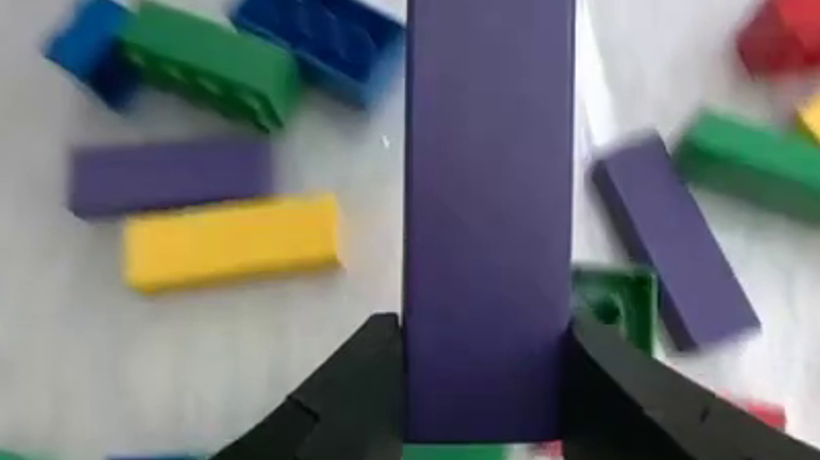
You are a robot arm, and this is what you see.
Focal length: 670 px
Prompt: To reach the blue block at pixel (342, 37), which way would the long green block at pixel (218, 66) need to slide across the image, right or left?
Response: right

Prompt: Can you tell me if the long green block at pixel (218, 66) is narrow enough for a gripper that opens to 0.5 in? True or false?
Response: false

